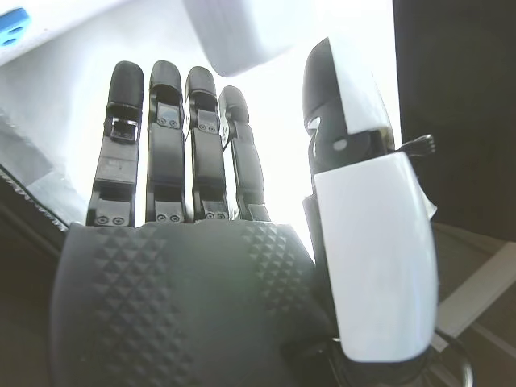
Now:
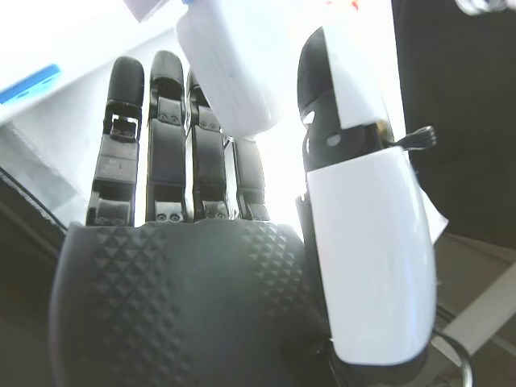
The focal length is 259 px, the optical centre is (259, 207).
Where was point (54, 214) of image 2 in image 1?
[28, 189]
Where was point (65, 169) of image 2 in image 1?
[40, 140]
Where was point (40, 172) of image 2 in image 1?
[12, 143]
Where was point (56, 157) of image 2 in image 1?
[30, 126]
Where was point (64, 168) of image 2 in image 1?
[39, 138]
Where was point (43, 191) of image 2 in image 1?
[16, 163]
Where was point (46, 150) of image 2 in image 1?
[18, 118]
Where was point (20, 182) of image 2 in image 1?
out of view
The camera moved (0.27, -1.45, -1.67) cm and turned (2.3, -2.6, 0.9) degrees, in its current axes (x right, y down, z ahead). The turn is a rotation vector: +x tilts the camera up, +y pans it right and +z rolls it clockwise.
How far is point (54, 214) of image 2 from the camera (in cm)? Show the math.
Same point in image 1: (28, 189)
Lens distortion: too large to triangulate
Estimated depth: about 32.6 cm
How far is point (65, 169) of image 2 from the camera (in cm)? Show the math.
Same point in image 1: (40, 140)
Lens distortion: too large to triangulate
Estimated depth: about 32.5 cm
